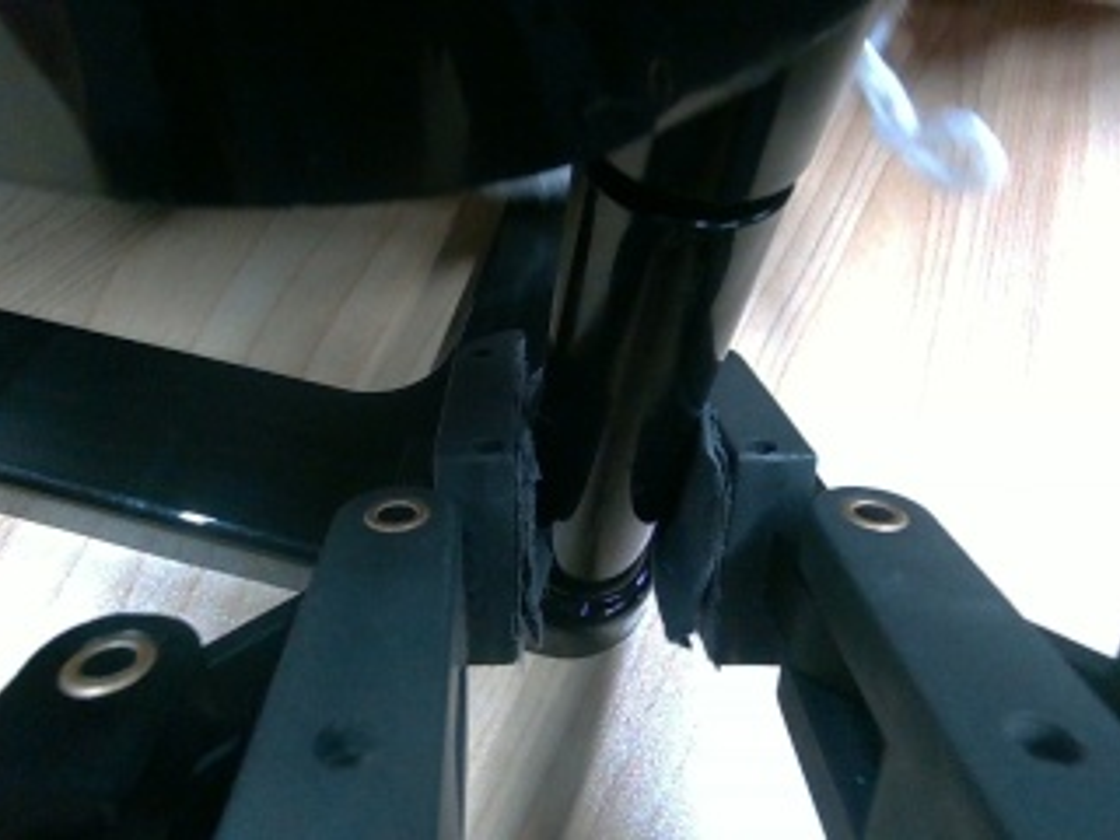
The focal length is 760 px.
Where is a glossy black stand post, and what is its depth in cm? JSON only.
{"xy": [680, 201], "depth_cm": 5.8}
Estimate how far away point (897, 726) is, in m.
0.054
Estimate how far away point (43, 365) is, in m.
0.114
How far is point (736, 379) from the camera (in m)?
0.090
